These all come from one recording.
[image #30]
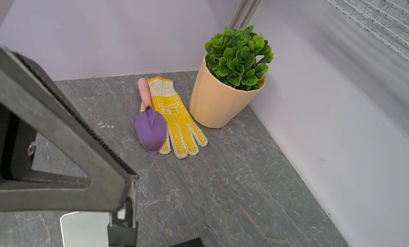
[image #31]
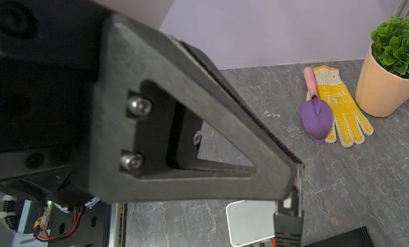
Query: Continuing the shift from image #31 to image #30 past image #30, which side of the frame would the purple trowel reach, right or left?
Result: left
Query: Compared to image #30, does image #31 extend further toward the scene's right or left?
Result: left
